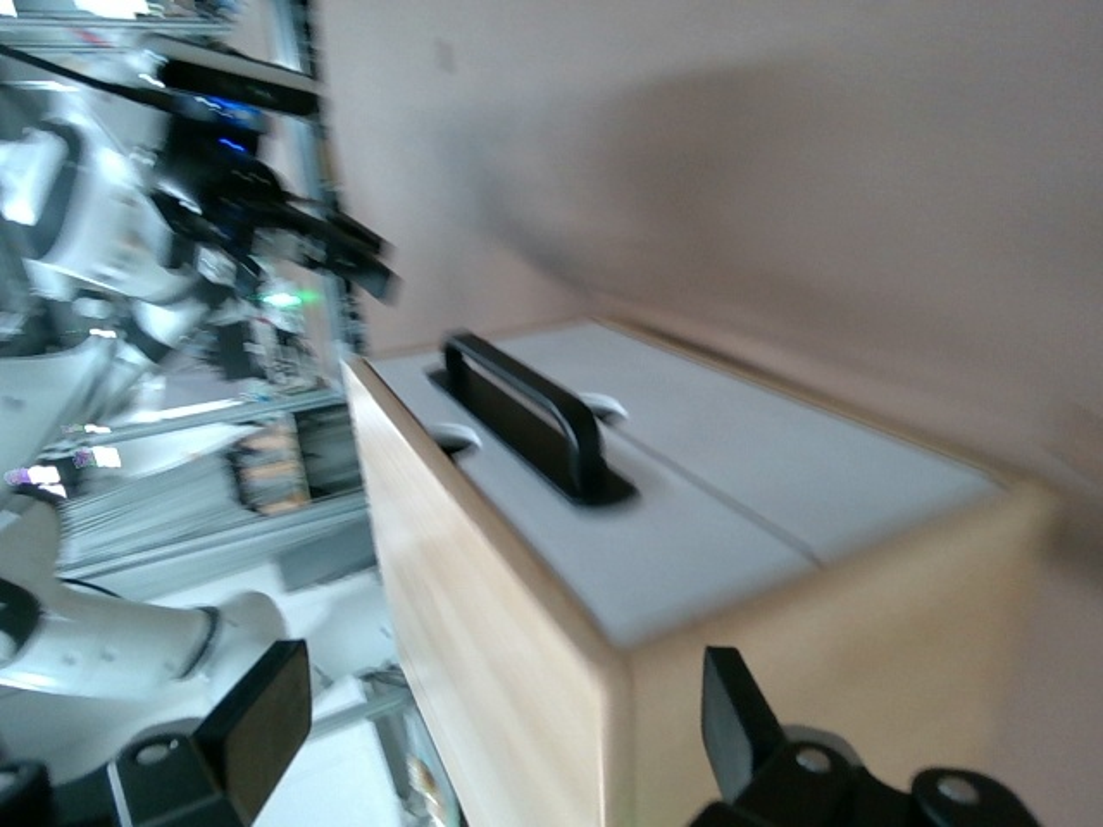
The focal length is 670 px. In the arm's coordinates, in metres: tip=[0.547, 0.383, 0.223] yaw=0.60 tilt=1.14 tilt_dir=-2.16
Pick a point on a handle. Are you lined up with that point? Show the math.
Handle: pixel (576, 474)
Going straight down, the gripper lands at: (1036, 452)
Offset right in the image: about -0.083 m
Offset up in the image: about -0.010 m
Image right, in the arm's axes = (cos(yaw), sin(yaw)) = (cos(0.60), sin(0.60)) = (0.825, 0.565)
Image up, in the arm's axes = (-sin(yaw), cos(yaw)) = (-0.565, 0.825)
Move = offset right * image right + offset up * image up = -0.083 * (0.825, 0.565) + (-0.010) * (-0.565, 0.825) = (-0.063, -0.055) m
Goal = tip + move = (0.547, 0.383) + (-0.063, -0.055) = (0.484, 0.328) m
Length of the move = sqrt((-0.063)^2 + (-0.055)^2) = 0.084 m
Lined up (within 0.02 m)? 0.084 >= 0.02, so no
